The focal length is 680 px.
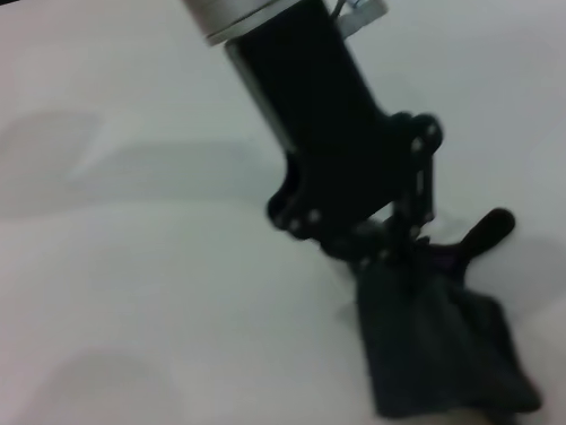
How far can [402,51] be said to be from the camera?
21.48 inches

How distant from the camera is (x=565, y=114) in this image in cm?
47.0

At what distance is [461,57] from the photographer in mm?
532

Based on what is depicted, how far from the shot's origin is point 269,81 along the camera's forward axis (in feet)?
0.907

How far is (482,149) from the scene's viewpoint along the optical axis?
455 mm

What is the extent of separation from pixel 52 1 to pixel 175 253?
14.57 inches

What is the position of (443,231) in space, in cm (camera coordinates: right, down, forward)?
(9.7, 1.1, 41.0)

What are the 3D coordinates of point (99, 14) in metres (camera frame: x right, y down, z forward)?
(-0.168, -0.183, 0.644)

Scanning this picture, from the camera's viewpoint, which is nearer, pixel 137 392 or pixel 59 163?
pixel 137 392

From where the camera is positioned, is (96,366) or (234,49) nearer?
(234,49)

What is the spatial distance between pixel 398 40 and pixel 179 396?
343 mm

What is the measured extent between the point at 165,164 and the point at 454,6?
0.287 metres

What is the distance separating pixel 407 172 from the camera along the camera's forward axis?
0.998ft

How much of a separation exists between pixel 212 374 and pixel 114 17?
396 mm

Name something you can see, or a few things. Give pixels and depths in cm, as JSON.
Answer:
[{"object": "rag", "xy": [438, 344], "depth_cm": 31.0}]

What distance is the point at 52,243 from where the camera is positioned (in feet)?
1.461

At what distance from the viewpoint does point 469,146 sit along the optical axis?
459 millimetres
